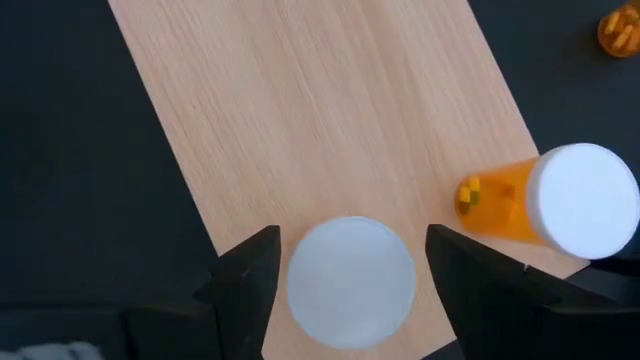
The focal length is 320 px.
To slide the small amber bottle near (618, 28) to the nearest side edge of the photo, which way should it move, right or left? Right.
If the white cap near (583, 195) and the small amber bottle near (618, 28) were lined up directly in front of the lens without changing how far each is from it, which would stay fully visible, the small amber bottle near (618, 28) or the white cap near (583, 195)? The white cap.
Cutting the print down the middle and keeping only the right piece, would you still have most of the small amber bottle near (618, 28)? Yes.
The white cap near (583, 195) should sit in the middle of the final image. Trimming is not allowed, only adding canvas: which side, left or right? Right.
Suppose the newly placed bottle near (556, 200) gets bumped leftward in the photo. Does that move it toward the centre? Yes.
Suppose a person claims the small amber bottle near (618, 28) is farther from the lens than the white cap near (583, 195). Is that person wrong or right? Right.
